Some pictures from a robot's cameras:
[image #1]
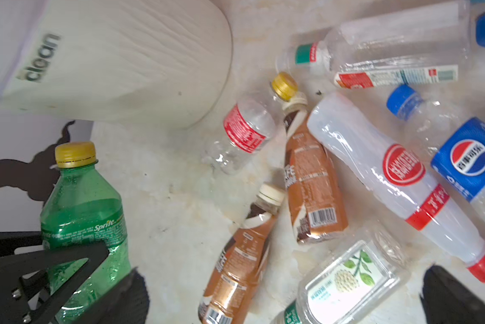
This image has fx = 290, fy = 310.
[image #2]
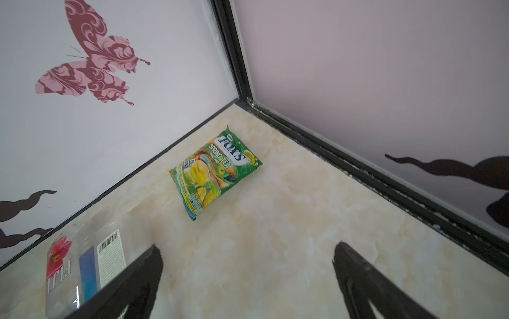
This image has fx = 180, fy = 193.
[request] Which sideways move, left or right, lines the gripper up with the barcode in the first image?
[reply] Right
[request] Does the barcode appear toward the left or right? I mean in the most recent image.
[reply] Left
